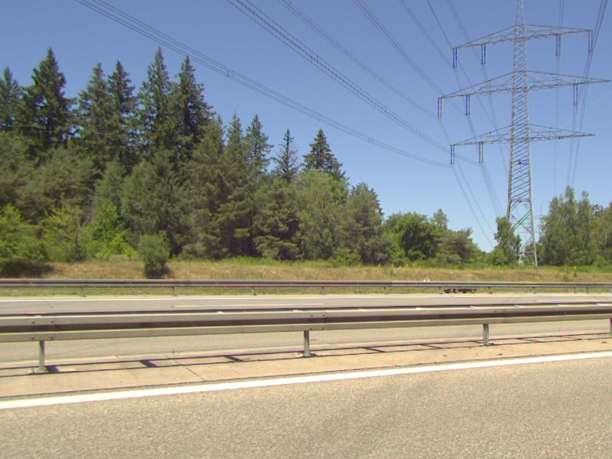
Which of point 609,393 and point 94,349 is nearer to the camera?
point 609,393

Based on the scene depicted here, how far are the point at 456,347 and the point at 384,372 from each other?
2.93m

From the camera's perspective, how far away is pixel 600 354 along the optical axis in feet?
32.8

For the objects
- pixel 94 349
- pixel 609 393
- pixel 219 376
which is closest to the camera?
pixel 609 393

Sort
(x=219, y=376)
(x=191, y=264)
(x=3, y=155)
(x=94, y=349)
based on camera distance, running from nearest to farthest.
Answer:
(x=219, y=376) → (x=94, y=349) → (x=191, y=264) → (x=3, y=155)

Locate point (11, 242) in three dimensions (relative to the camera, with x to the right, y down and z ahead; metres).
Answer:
(-27.59, 1.24, 55.69)

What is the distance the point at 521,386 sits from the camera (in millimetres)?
7311

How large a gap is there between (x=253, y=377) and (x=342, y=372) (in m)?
1.22

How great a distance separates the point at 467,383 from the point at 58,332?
5.38 meters

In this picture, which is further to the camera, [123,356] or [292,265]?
[292,265]

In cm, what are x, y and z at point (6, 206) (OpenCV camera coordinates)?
(-3524, -251, 7019)

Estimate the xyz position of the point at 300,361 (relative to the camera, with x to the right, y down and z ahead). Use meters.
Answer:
(-0.09, 1.98, 9.05)

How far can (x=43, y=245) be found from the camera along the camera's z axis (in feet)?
190

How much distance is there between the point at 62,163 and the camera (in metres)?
79.2

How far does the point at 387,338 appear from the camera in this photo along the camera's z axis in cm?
1220

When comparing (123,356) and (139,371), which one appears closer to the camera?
(139,371)

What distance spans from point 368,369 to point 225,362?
2201mm

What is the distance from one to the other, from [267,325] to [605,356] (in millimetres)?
5799

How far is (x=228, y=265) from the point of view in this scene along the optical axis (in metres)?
68.1

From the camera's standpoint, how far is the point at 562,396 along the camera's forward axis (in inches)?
265

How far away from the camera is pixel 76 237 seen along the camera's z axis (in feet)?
235

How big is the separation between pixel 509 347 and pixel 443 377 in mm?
3425

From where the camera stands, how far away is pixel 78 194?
3138 inches
